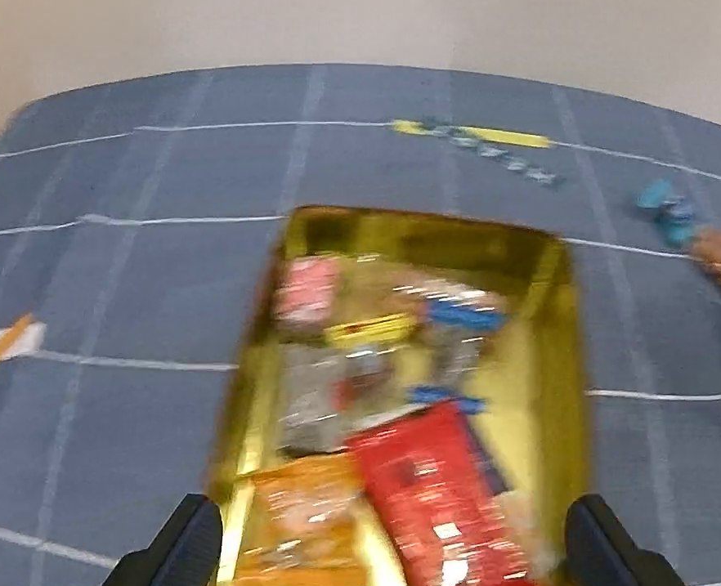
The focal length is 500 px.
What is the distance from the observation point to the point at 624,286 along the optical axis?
0.331m

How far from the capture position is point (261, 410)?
273 millimetres

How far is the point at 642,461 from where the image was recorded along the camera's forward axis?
0.833 ft

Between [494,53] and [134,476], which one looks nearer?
[134,476]

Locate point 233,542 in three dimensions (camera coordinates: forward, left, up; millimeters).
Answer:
(230, 68, -125)

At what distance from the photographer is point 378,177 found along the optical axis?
395 mm

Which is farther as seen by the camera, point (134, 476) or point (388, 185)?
point (388, 185)

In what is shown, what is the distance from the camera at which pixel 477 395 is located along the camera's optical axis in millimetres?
283

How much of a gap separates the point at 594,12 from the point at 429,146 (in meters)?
0.238

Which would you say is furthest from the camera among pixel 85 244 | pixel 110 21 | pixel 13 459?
pixel 110 21

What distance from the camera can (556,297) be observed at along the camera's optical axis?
11.62 inches

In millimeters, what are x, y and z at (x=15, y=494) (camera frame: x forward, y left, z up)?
(244, 221, -116)

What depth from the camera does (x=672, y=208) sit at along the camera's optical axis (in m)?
0.352

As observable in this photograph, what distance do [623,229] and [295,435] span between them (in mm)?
299

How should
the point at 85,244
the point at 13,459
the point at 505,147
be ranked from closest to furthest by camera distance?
the point at 13,459 → the point at 85,244 → the point at 505,147

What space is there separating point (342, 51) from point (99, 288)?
34.0cm

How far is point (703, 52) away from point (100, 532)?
2.232ft

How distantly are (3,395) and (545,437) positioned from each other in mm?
360

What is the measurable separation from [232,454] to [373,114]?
1.089 feet

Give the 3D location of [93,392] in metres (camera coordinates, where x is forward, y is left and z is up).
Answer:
(0.287, 0.173, -0.058)

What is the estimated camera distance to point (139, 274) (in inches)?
13.48

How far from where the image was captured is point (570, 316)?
0.867ft

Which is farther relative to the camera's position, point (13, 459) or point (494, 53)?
point (494, 53)
